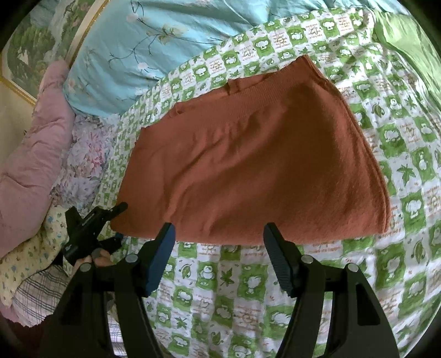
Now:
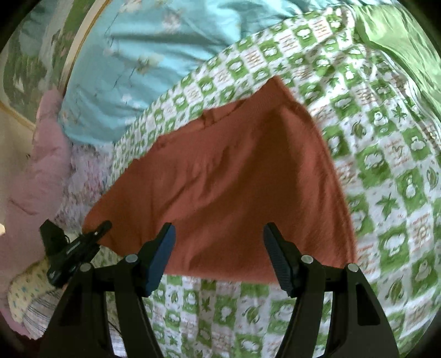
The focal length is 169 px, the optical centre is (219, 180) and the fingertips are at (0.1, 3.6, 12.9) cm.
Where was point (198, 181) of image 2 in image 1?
[220, 144]
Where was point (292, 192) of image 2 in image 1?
[329, 150]
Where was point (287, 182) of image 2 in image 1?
[322, 142]
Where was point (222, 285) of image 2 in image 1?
[248, 253]
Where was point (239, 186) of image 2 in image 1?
[270, 147]
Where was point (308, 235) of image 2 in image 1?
[348, 187]
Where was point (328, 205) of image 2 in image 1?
[362, 162]
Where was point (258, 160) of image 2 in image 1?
[289, 124]
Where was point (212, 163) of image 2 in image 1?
[237, 128]
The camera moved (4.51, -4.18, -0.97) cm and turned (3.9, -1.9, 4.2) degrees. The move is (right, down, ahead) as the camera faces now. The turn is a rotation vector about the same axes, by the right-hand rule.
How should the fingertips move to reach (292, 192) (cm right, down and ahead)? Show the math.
In image 1: (329, 150)
Lens distortion: too large to triangulate
Depth by eye ~ 15.5 cm
Right of the camera ~ 7.1 cm
Down from the camera ~ 1.2 cm
From the fingertips = (right, down, depth) - fingertips = (7.1, 1.2, 15.5) - (0.1, 3.6, 12.9) = (7.0, -2.4, 2.6) cm
Between the fingers? no
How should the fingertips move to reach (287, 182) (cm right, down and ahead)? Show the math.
In image 1: (322, 142)
Lens distortion: too large to triangulate
Depth by eye ~ 16.6 cm
Right of the camera ~ 7.0 cm
Down from the camera ~ 0.1 cm
From the fingertips = (right, down, depth) - fingertips = (7.0, 0.1, 16.6) - (0.1, 3.6, 12.9) = (6.9, -3.5, 3.7) cm
Between the fingers? no
